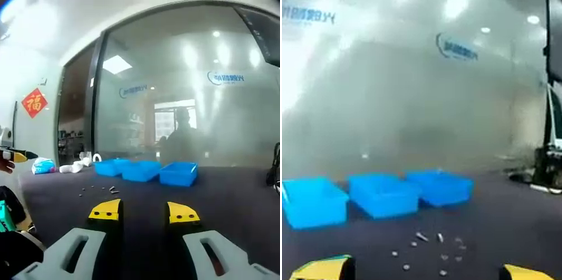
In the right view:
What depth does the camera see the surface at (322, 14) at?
Its depth is about 627 mm.
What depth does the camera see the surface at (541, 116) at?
Its depth is about 1421 mm.
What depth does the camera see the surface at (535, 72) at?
Its depth is about 1342 mm.
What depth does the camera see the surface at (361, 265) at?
Its depth is about 281 mm.
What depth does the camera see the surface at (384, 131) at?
Its depth is about 800 mm.
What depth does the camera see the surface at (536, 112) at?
Its depth is about 1375 mm.
